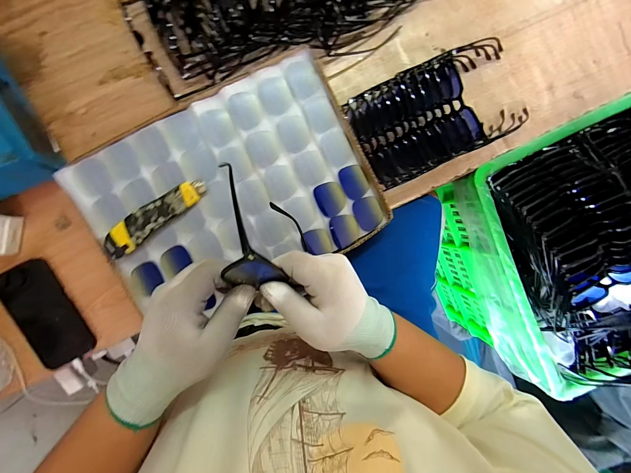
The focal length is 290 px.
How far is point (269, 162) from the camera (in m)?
0.406
